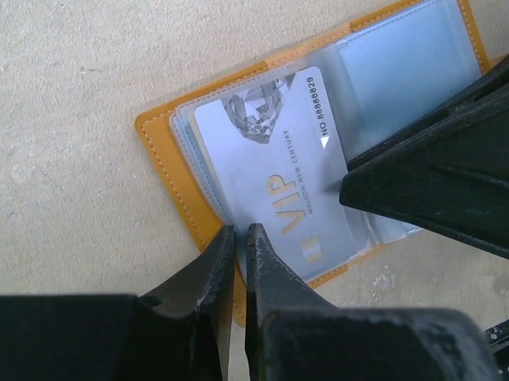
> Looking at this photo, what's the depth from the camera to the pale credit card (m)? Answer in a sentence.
The pale credit card is at a depth of 0.145 m.
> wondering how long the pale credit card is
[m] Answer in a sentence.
The estimate for the length of the pale credit card is 0.088 m.
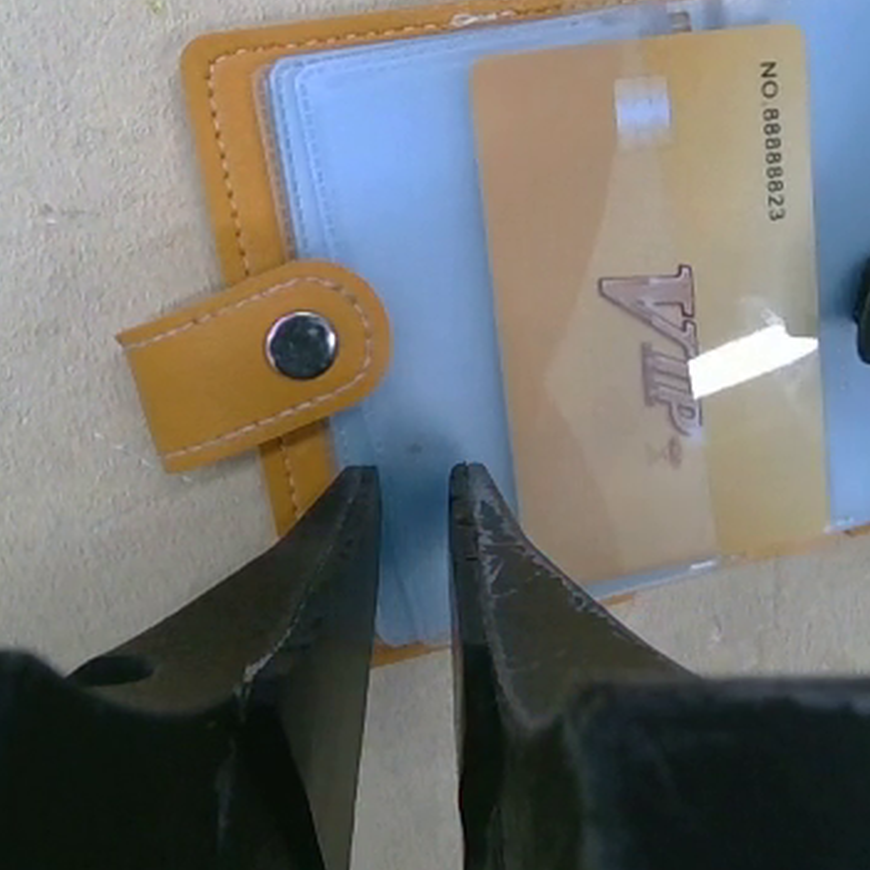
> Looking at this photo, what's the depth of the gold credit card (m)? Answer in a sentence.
The gold credit card is at a depth of 0.148 m.
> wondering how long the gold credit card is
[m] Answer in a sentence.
The estimate for the length of the gold credit card is 0.086 m.
